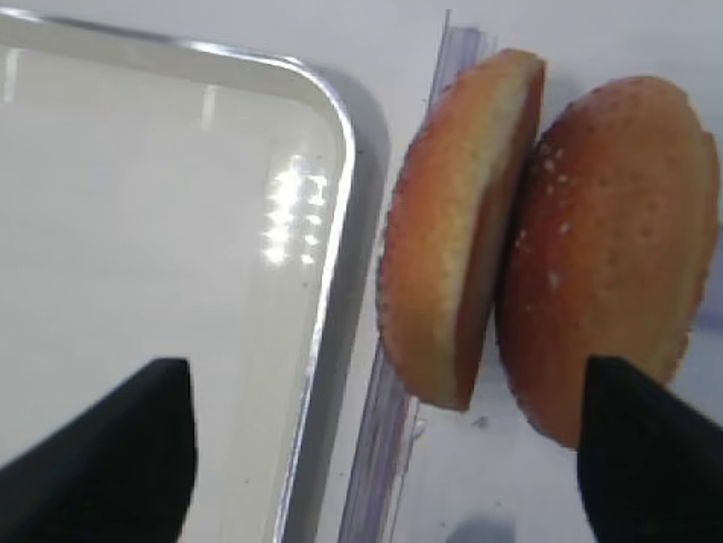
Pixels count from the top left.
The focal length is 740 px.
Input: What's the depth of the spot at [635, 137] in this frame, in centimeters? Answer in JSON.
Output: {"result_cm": 15.8}
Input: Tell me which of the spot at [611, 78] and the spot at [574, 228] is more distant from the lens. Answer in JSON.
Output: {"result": "spot at [611, 78]"}
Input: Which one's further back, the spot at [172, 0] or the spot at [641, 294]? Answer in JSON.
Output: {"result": "spot at [172, 0]"}
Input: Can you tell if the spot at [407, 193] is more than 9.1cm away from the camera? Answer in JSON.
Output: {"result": true}
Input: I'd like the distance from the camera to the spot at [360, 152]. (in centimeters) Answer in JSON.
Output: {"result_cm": 24.8}
